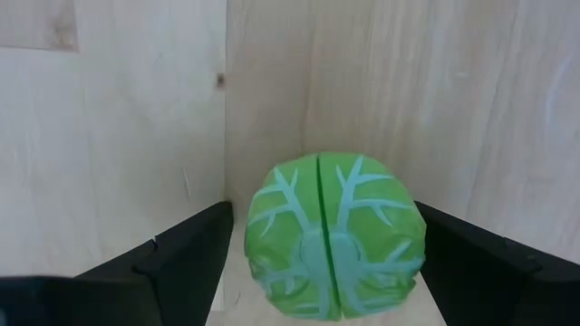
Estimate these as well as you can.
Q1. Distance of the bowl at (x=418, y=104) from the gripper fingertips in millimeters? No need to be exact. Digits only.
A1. No bowl in this image

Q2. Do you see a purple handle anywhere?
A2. No

